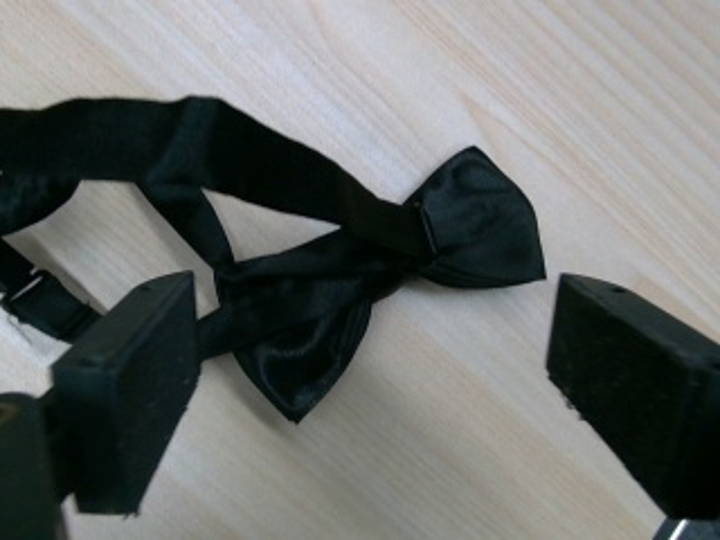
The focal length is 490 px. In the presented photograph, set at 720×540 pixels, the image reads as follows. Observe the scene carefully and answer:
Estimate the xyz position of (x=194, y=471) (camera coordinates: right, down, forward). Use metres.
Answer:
(-0.049, 0.059, 0.140)

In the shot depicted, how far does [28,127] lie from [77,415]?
0.051 meters

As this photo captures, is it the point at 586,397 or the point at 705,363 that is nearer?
the point at 705,363

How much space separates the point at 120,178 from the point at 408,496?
5.04 inches

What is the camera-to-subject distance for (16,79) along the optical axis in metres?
0.136

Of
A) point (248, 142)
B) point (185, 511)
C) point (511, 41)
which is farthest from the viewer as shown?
point (511, 41)

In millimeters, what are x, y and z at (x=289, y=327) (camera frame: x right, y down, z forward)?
(-20, 16, 134)

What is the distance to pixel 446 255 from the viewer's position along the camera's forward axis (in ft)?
0.491

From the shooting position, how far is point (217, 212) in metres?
0.147

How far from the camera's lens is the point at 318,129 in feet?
0.513

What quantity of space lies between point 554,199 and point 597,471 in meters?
0.094

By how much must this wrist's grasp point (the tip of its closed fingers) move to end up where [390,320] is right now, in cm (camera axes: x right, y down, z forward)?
(0.8, 1.0, 4.5)

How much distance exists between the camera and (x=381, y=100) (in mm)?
162

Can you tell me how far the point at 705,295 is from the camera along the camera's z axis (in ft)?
0.608

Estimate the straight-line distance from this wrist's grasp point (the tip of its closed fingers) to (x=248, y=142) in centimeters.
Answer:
4.5

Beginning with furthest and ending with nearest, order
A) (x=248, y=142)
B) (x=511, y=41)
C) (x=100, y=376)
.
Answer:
(x=511, y=41) > (x=248, y=142) > (x=100, y=376)

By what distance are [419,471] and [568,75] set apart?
0.146 metres

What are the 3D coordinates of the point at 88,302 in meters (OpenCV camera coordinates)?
(-0.078, 0.009, 0.136)

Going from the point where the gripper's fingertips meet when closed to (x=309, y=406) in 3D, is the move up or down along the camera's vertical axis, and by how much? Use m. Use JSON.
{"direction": "down", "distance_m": 0.031}

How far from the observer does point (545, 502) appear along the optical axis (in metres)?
0.165

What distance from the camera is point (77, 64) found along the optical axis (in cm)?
14.1

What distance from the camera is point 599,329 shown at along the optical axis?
0.086 metres

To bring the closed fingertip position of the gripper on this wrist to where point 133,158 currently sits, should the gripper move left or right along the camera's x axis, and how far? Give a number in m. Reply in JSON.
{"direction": "left", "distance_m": 0.038}

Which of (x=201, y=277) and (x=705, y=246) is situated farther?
(x=705, y=246)

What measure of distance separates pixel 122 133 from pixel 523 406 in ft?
0.475
